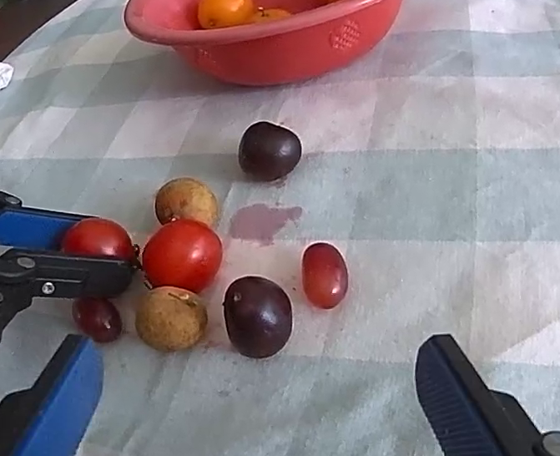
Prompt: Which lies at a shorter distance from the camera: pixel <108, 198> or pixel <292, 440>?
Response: That would be pixel <292, 440>.

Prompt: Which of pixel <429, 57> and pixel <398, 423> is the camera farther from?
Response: Pixel <429, 57> is the more distant one.

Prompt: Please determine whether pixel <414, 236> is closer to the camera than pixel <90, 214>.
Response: yes

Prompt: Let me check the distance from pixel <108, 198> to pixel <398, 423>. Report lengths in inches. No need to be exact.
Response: Straight line: 8 inches.

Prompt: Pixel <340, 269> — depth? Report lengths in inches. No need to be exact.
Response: 8 inches, roughly.

